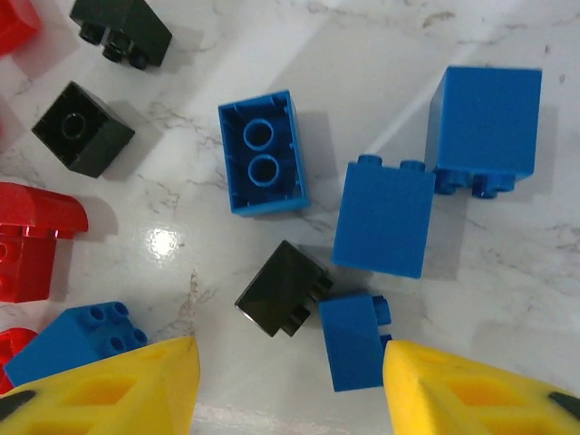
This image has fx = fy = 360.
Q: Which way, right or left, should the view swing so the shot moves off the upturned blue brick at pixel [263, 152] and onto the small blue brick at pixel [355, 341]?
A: right
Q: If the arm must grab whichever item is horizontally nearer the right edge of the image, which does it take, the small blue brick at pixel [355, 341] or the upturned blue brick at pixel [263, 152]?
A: the small blue brick
